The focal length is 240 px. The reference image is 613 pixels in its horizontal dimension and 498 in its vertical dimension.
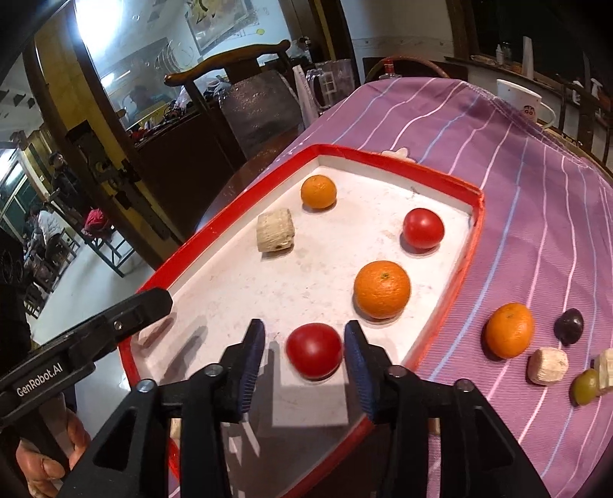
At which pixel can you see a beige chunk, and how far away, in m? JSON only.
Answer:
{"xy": [275, 230], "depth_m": 0.185}

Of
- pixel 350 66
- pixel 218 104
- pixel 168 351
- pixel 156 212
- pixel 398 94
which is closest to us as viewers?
pixel 168 351

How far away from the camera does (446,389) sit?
6.7cm

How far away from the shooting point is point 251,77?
1.582 ft

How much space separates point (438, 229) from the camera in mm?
149

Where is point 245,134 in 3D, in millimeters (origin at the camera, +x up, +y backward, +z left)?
(370, -583, 164)

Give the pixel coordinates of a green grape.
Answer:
(585, 387)

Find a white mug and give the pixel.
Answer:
[517, 102]

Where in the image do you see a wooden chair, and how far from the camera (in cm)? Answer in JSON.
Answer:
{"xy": [244, 74], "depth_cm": 50.8}

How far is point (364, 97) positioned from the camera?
0.314m

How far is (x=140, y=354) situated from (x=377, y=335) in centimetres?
20.5

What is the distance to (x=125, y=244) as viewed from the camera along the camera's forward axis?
1907 mm

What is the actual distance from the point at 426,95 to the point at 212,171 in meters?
0.979

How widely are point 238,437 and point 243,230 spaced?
7.54 inches

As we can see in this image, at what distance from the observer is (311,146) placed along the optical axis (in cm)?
25.9

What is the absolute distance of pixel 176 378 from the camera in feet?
0.496

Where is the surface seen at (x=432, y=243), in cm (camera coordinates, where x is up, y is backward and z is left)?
(1.5, -15.4, -9.5)

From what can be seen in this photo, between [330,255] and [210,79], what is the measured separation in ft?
4.465

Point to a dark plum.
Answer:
[569,326]

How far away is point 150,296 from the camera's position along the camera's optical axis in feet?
0.387

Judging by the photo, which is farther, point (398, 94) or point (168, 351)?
point (398, 94)

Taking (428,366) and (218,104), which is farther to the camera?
(218,104)
